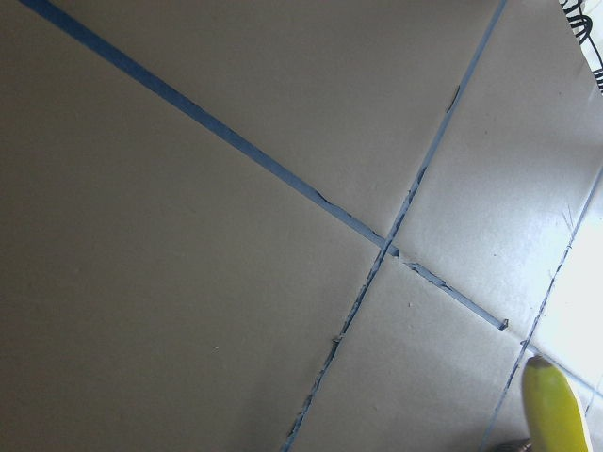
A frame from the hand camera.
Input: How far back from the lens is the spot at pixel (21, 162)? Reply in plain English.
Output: 0.262 metres, roughly.
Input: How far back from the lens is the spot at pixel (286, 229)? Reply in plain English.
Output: 0.384 metres, roughly.
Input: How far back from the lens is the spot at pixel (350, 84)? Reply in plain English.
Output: 0.394 metres, roughly.
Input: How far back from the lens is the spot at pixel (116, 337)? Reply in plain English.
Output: 0.315 metres, roughly.
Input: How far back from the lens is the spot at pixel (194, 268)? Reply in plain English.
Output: 0.340 metres, roughly.
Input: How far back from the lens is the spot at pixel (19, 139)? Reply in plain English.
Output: 0.259 metres, roughly.
